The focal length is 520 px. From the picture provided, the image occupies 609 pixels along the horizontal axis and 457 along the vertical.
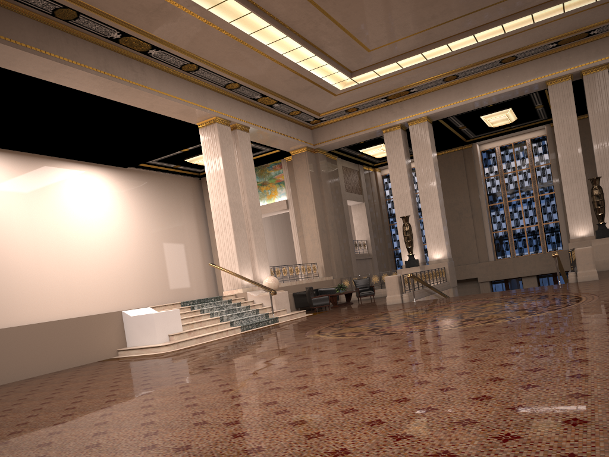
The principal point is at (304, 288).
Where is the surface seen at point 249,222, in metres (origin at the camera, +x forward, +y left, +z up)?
(16.87, 1.77, 2.12)

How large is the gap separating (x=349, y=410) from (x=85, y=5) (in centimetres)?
1086

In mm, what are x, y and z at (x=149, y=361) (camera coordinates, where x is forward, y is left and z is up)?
(9268, 2740, -1287)

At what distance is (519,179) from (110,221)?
60.0ft

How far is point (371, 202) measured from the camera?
87.0 feet

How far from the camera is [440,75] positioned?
1787cm

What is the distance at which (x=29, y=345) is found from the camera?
380 inches

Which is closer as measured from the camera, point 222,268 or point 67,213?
point 222,268

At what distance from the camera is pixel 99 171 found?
61.9 ft

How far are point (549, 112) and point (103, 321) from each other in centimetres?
1987

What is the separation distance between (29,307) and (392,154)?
44.7 ft

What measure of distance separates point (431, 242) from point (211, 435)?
1701cm

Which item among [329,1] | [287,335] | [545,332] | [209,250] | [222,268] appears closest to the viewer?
[545,332]

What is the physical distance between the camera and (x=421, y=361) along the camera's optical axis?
17.1 feet

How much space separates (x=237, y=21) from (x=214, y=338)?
7.49 m

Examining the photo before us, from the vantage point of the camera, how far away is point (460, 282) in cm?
2602

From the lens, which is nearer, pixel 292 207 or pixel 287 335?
pixel 287 335

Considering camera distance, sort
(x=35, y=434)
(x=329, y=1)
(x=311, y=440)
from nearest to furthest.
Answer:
(x=311, y=440), (x=35, y=434), (x=329, y=1)

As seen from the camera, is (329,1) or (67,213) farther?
(67,213)

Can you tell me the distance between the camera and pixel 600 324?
19.1 feet

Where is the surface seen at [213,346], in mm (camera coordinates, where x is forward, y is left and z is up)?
(10247, 1774, -1132)

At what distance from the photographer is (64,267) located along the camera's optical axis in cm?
1715

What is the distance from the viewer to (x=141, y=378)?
7200 millimetres
